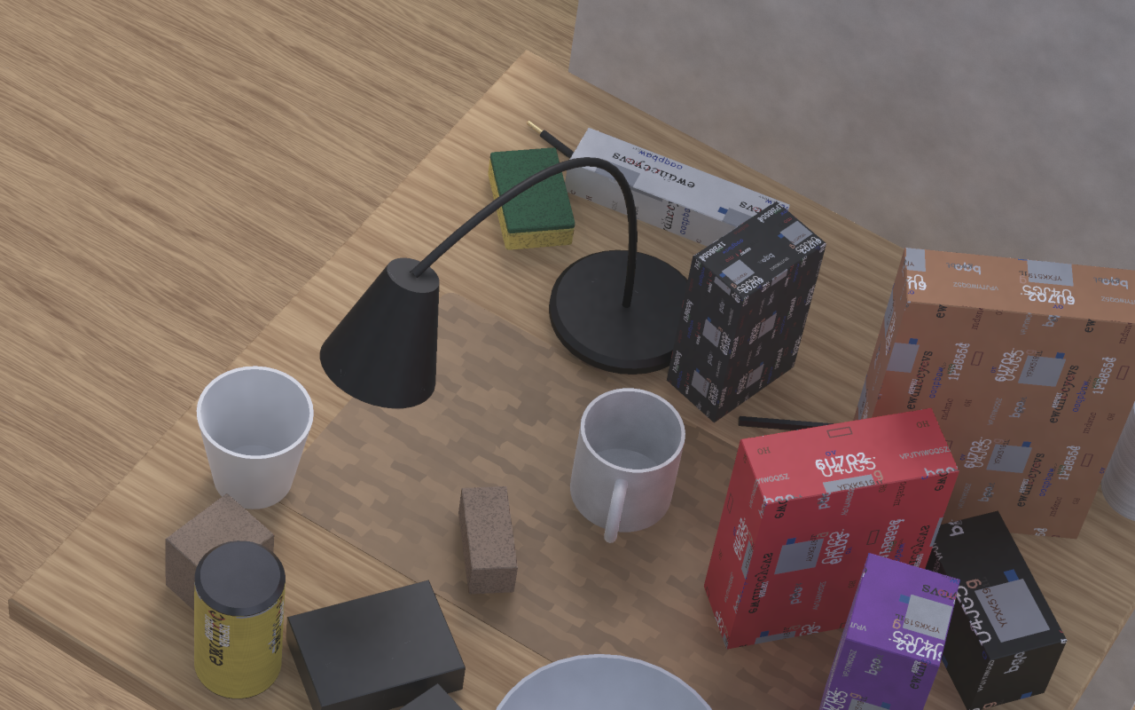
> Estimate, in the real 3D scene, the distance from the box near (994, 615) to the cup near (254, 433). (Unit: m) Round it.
0.6
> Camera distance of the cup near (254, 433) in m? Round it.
2.3
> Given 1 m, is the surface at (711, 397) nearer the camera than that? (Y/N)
N.
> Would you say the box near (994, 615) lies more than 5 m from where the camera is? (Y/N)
N.
